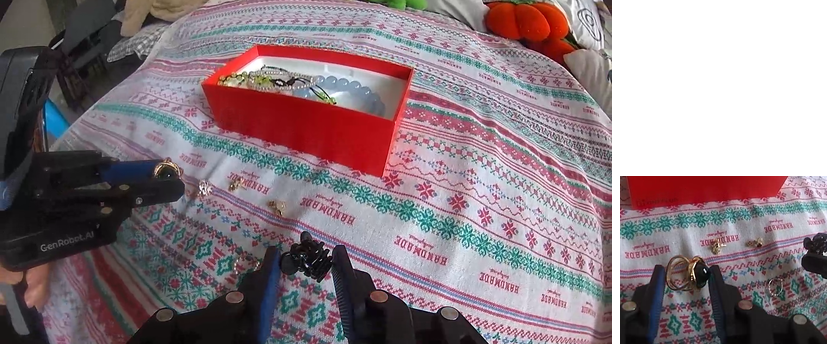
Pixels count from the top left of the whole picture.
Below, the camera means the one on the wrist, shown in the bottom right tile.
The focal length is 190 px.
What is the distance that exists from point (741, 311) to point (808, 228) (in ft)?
0.572

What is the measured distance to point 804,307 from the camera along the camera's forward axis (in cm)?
16.4

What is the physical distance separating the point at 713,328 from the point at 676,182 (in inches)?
4.98

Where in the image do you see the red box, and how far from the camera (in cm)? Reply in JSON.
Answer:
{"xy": [705, 180], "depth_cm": 15.8}

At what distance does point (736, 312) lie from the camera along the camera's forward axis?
8.2 cm

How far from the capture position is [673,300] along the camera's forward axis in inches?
5.49

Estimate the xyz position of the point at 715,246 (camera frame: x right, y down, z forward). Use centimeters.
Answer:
(-0.8, -1.3, 17.1)

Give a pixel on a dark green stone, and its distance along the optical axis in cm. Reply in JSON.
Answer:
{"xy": [701, 272], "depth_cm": 11.6}

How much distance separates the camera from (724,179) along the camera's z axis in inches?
6.50

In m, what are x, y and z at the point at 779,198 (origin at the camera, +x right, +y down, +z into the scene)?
(0.075, -0.076, 0.226)

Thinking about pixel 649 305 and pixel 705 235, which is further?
pixel 705 235

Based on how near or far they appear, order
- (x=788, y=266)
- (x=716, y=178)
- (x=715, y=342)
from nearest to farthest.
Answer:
(x=715, y=342)
(x=716, y=178)
(x=788, y=266)

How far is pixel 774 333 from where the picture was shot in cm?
7.5

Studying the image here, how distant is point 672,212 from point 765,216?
101mm

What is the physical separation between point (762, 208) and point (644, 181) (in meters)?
0.132

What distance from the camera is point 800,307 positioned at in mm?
164

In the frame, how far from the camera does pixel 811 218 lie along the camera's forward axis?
22.4 cm

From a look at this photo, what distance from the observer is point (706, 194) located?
7.00 inches

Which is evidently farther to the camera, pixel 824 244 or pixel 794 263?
pixel 794 263
